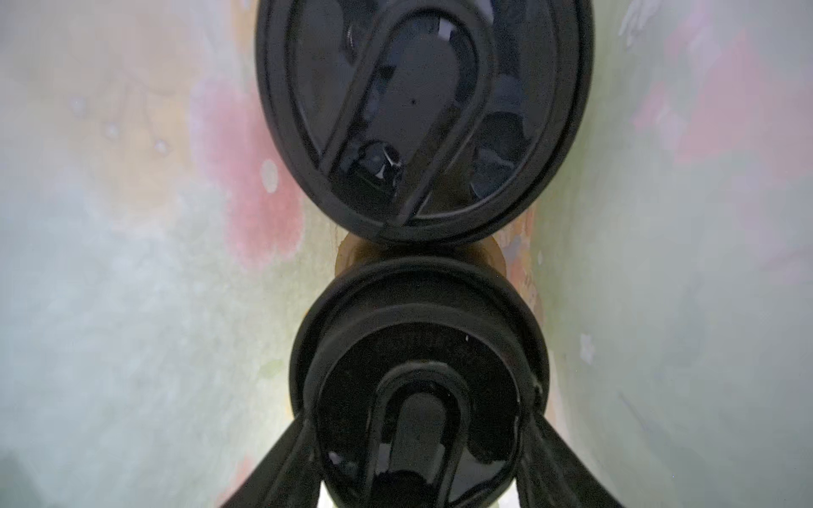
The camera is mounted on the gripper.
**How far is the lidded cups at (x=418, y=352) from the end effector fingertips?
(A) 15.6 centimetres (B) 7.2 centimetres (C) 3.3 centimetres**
(C)

